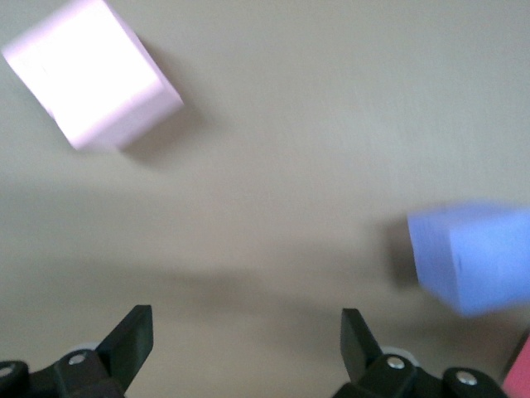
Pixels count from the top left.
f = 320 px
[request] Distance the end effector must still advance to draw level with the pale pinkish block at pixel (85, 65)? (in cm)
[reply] 2 cm
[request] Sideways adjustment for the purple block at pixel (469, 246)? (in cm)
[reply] 14 cm to the right
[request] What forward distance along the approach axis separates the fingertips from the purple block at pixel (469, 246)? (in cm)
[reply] 4 cm
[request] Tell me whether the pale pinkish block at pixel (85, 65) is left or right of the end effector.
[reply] Left
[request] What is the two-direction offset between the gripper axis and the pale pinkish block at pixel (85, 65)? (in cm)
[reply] 9 cm to the left; 14 cm up
